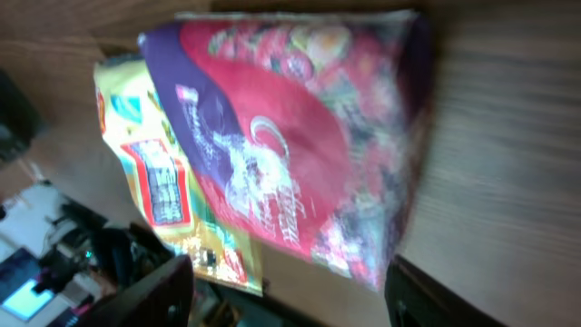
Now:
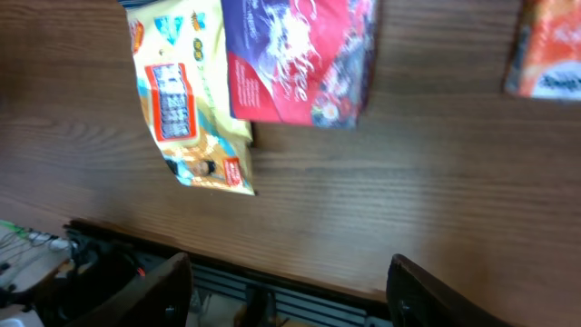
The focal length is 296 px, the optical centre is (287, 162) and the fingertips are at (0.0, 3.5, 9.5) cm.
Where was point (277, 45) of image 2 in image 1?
[243, 179]
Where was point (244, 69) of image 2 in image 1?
[214, 186]
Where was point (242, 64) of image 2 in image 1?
[210, 181]
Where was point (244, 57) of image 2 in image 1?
[209, 174]
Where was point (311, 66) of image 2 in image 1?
[302, 208]
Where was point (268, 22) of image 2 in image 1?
[224, 149]
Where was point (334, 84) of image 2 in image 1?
[339, 240]
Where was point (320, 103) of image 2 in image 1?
[321, 250]
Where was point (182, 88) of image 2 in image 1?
[171, 162]
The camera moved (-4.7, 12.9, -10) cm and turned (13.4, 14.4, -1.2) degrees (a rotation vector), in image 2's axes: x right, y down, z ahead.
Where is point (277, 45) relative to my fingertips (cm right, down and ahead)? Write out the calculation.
Match in image 1: (243, 179)
Lens distortion: small
Corrected for the turn = (243, 179) rotated by (-13.4, -14.4, 1.2) degrees = (157, 253)
Parallax in y = 253 - 45 = 208 px
Pixels from centre = 253 - 162 = 91 px
Depth = (focal length * move down - pixels from centre * move ahead) / parallax = (296 * 12.9 - 91 * (-10)) / 208 = (3818.4 - (-910)) / 208 = 4728.4 / 208 = 22.7 cm
Right of the camera = (x - centre x) * depth / focal length = (277 - 287) * 22.7 / 296 = -0.8 cm
Down from the camera = (y - centre y) * depth / focal length = (45 - 162) * 22.7 / 296 = -9.0 cm
From the fingertips = (right, down, depth) - fingertips = (-0.8, -9.0, 22.7) - (0.0, 3.5, 9.5) = (-0.8, -12.5, 13.2) cm
Would closing now pinch that exact spot? no
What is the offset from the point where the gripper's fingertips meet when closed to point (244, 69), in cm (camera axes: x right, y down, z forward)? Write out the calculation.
Match in image 1: (214, 186)
Lens distortion: small
Corrected for the turn = (214, 186) rotated by (-13.4, -14.4, 1.2) degrees = (120, 263)
Parallax in y = 263 - 69 = 194 px
Pixels from centre = 263 - 162 = 101 px
Depth = (focal length * move down - pixels from centre * move ahead) / parallax = (296 * 12.9 - 101 * (-10)) / 194 = (3818.4 - (-1010)) / 194 = 4828.4 / 194 = 24.9 cm
Right of the camera = (x - centre x) * depth / focal length = (244 - 287) * 24.9 / 296 = -3.6 cm
Down from the camera = (y - centre y) * depth / focal length = (69 - 162) * 24.9 / 296 = -7.8 cm
From the fingertips = (right, down, depth) - fingertips = (-3.6, -7.8, 24.9) - (0.0, 3.5, 9.5) = (-3.6, -11.3, 15.4) cm
Would closing now pinch that exact spot? no
